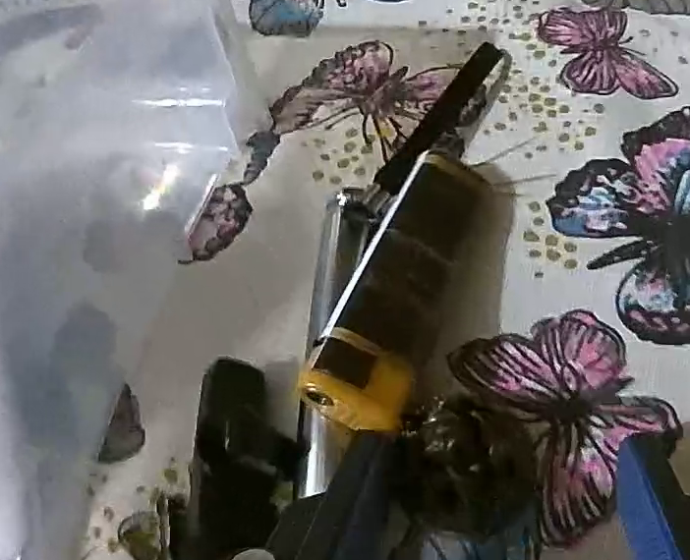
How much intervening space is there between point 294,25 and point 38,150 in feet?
0.386

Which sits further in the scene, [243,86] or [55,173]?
[55,173]

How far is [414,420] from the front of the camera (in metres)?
0.127

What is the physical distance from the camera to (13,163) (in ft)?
0.757

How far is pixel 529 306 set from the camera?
14.3cm

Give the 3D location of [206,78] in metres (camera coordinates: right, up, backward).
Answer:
(-0.047, 0.064, -0.186)

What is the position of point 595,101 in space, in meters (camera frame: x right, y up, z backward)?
(0.076, 0.057, -0.173)

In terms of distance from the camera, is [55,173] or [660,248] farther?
[55,173]

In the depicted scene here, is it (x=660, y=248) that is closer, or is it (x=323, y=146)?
(x=660, y=248)

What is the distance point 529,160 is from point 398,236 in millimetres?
53

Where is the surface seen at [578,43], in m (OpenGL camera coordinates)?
(0.076, 0.083, -0.187)

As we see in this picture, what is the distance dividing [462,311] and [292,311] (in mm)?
44

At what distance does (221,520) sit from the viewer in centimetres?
12.1

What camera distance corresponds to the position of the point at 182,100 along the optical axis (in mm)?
202

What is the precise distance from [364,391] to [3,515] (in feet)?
0.382

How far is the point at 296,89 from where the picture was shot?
207 millimetres

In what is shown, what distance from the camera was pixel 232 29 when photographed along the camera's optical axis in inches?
6.70

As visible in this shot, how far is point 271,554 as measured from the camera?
0.263 ft

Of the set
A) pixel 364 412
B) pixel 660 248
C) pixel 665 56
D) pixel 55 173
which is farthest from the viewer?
pixel 55 173

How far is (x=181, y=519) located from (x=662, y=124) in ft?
0.570

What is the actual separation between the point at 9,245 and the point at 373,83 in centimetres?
14.6

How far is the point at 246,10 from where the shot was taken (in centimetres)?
23.8

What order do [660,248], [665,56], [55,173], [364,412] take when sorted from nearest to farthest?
[364,412]
[660,248]
[665,56]
[55,173]
